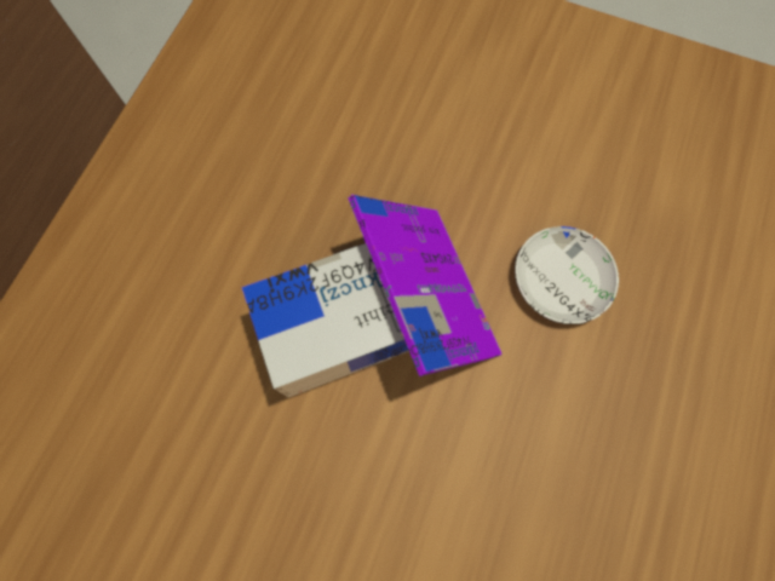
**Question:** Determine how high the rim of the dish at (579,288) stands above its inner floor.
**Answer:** 7 mm

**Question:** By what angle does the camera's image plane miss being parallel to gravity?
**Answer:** 73°

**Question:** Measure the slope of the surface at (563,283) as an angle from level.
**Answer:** 0°

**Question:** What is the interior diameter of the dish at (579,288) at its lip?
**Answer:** 53 mm

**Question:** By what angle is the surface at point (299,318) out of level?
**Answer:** 0°

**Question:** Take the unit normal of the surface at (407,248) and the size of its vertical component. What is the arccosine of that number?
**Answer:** 47°

